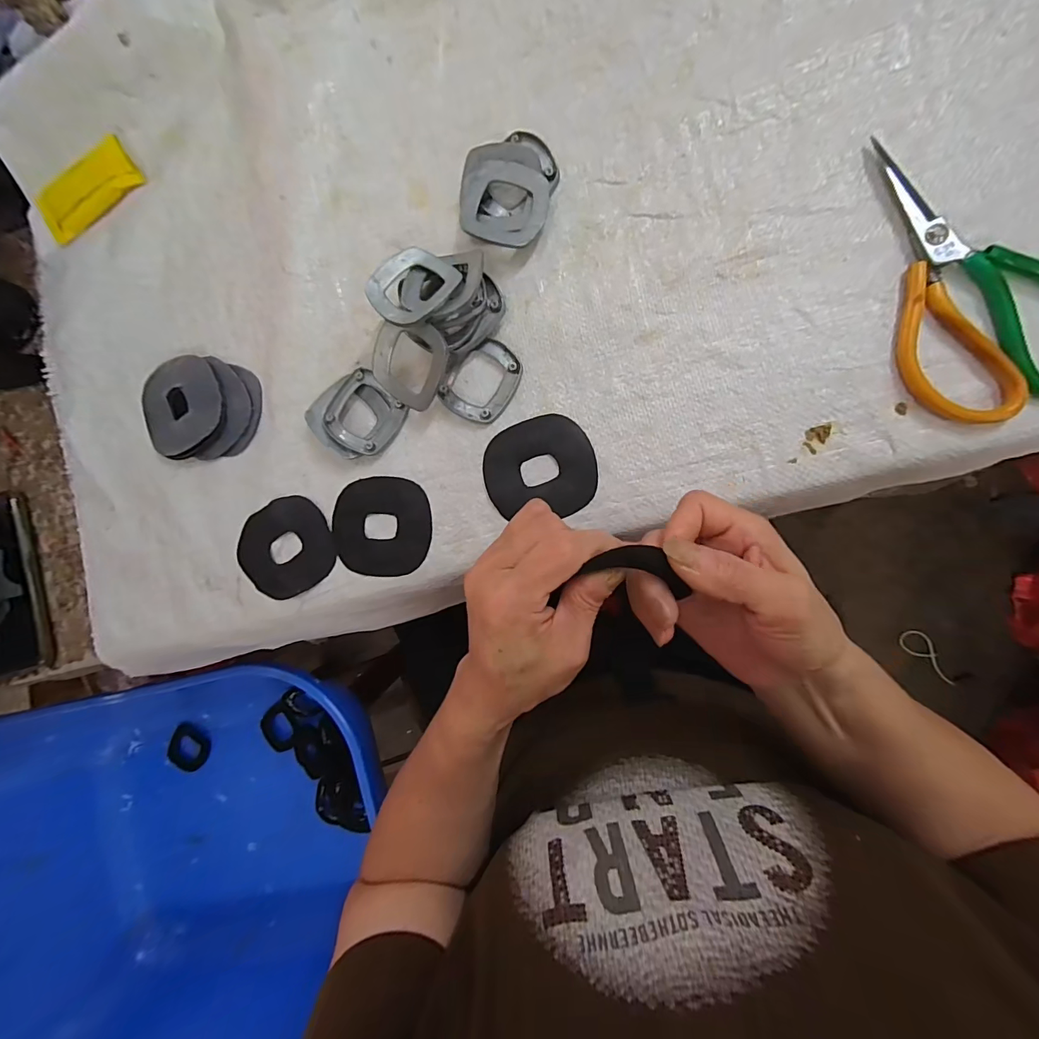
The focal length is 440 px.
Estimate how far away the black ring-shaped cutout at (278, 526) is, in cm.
36.0
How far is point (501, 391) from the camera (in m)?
0.33
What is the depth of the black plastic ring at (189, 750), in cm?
66.1
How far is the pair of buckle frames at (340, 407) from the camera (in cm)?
34.9
